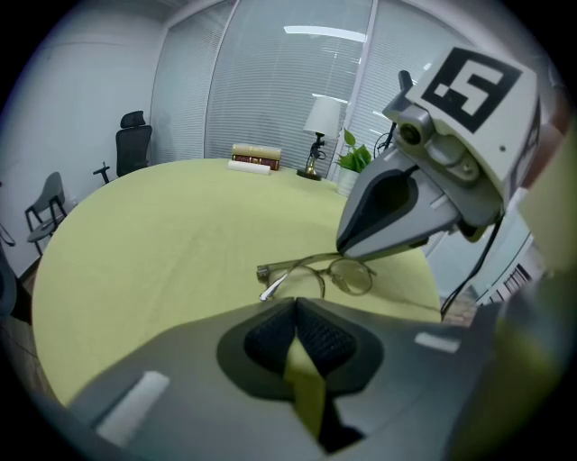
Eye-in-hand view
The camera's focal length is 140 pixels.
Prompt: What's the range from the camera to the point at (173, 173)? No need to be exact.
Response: 36 centimeters

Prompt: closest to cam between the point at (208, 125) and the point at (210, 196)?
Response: the point at (210, 196)

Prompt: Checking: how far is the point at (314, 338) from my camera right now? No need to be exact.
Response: 8 centimeters

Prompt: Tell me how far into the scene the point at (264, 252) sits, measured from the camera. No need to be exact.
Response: 16 centimeters

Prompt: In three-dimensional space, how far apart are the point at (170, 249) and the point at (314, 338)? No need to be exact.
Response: 17 centimeters

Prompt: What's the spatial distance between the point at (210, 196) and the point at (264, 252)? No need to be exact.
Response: 19 centimeters

